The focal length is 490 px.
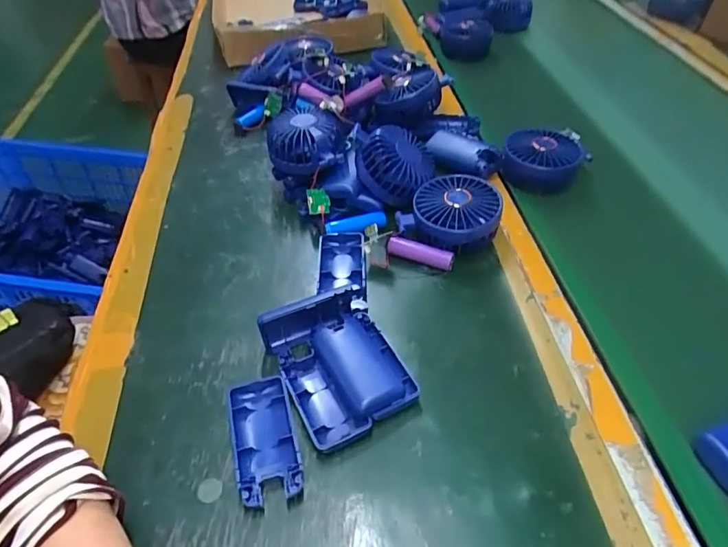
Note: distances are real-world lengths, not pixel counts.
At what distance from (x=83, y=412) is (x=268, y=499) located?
0.171 metres

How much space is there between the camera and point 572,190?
23.09 inches

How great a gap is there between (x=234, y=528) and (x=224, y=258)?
10.65 inches

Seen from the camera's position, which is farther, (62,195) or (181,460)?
(62,195)

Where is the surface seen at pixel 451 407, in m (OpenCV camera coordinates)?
(0.068, 0.105, 0.386)

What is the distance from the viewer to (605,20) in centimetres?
100.2

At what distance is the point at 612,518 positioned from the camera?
0.320m

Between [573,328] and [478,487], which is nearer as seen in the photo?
[478,487]

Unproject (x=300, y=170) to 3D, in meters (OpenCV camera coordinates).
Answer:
(-0.072, -0.117, 0.558)

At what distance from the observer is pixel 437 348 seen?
426 millimetres

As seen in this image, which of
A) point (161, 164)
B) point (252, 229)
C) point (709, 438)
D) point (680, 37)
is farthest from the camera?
point (680, 37)

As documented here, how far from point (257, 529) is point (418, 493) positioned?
11.0cm

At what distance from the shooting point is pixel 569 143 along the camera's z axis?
584 millimetres

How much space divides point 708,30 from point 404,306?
885mm

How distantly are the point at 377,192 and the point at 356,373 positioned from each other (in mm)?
221

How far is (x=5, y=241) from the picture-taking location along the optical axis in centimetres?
136.2

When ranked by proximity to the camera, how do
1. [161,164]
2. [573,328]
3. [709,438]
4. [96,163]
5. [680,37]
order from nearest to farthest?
[709,438]
[573,328]
[161,164]
[680,37]
[96,163]

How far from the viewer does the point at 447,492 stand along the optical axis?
337 mm

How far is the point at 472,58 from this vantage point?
889 millimetres

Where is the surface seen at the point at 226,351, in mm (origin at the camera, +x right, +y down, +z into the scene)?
(-120, 68, 430)

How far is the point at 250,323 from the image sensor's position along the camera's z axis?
44.6 centimetres

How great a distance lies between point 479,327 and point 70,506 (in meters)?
0.319

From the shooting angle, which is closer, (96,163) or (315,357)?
(315,357)
